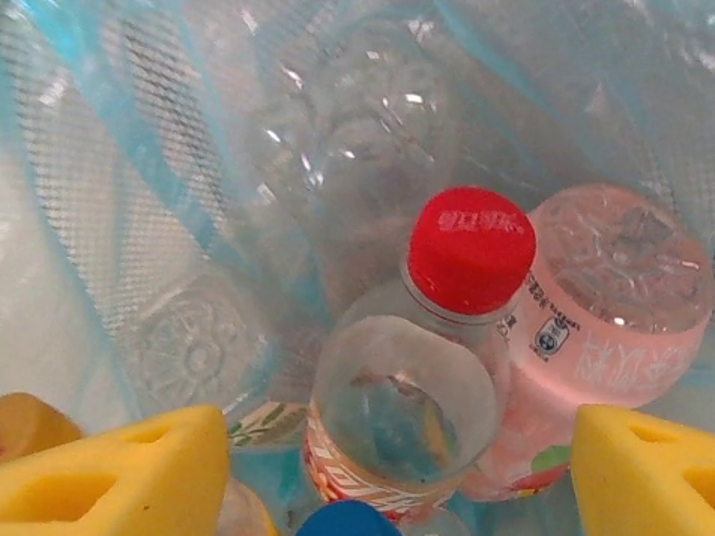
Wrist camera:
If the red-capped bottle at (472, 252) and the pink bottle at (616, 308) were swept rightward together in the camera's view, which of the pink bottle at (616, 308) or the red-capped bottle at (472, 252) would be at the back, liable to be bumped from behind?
the red-capped bottle
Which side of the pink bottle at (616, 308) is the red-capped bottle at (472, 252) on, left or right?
left
